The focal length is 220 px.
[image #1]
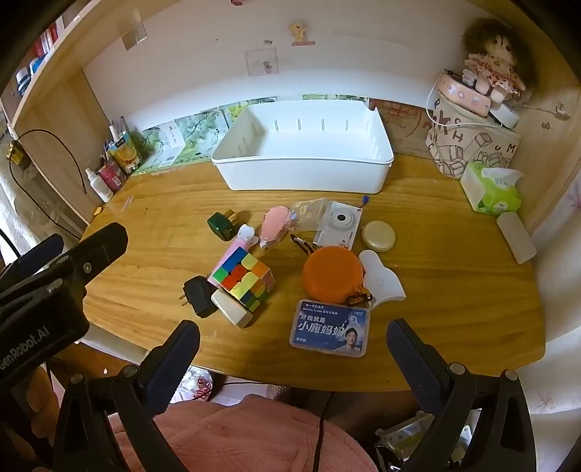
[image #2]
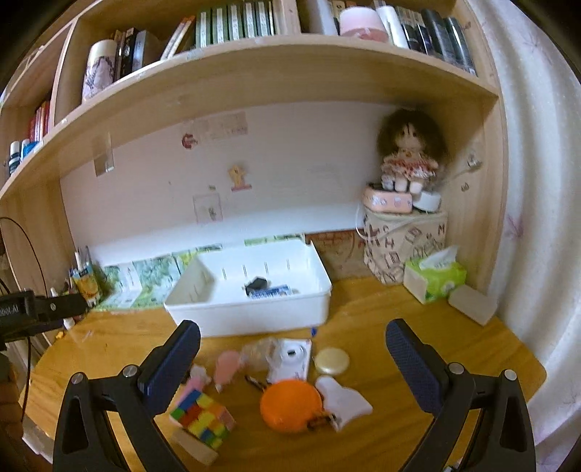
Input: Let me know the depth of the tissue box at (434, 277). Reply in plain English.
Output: The distance between the lens and the tissue box at (434, 277) is 394 mm.
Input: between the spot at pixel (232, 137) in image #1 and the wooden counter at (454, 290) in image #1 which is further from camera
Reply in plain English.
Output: Between the spot at pixel (232, 137) in image #1 and the wooden counter at (454, 290) in image #1, the one lying at greater depth is the spot at pixel (232, 137) in image #1.
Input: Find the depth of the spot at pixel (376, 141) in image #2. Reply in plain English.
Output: From the look of it, the spot at pixel (376, 141) in image #2 is 497 mm from the camera.
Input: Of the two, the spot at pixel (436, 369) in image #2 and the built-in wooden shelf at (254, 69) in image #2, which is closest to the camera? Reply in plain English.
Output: Looking at the spot at pixel (436, 369) in image #2 and the built-in wooden shelf at (254, 69) in image #2, the camera sits closer to the spot at pixel (436, 369) in image #2.
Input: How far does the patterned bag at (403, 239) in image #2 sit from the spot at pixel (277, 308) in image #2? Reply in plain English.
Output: In the real scene, the spot at pixel (277, 308) in image #2 and the patterned bag at (403, 239) in image #2 are separated by 308 mm, point to point.
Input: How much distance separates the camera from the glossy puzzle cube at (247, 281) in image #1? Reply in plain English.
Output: The camera is separated from the glossy puzzle cube at (247, 281) in image #1 by 263 mm.
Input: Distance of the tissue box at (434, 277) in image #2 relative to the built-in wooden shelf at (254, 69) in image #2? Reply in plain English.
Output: In the real scene, the built-in wooden shelf at (254, 69) in image #2 and the tissue box at (434, 277) in image #2 are separated by 492 mm, point to point.
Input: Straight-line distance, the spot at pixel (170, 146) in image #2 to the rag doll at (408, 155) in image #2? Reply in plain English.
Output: distance from the spot at pixel (170, 146) in image #2 to the rag doll at (408, 155) in image #2 is roughly 570 mm
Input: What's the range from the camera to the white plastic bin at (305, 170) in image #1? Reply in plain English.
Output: The white plastic bin at (305, 170) in image #1 lies at roughly 346 mm from the camera.
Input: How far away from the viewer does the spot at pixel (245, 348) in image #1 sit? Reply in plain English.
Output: Relative to the camera, the spot at pixel (245, 348) in image #1 sits at a depth of 276 mm.
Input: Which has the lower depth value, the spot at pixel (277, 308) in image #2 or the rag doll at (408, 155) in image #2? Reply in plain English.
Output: Of the spot at pixel (277, 308) in image #2 and the rag doll at (408, 155) in image #2, nearest the camera position is the spot at pixel (277, 308) in image #2.
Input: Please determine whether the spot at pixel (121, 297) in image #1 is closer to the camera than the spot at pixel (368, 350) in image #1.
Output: No
